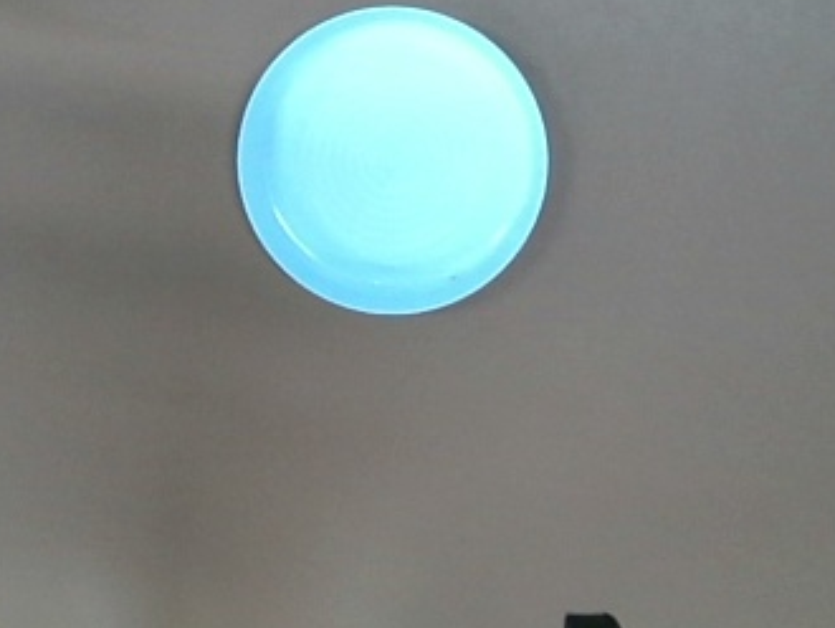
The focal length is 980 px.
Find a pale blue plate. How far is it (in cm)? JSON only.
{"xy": [393, 140], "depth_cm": 59.3}
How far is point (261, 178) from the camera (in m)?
0.60
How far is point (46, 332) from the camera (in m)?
0.66
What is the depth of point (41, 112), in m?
0.61
